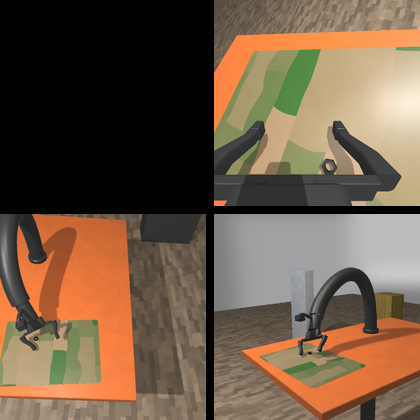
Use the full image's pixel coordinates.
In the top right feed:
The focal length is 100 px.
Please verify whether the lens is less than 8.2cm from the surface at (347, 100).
No

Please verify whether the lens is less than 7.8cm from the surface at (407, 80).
No

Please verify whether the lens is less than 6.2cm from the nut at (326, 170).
No

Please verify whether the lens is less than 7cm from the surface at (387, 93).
No

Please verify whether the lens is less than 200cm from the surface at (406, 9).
Yes

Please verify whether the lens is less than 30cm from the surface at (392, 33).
Yes

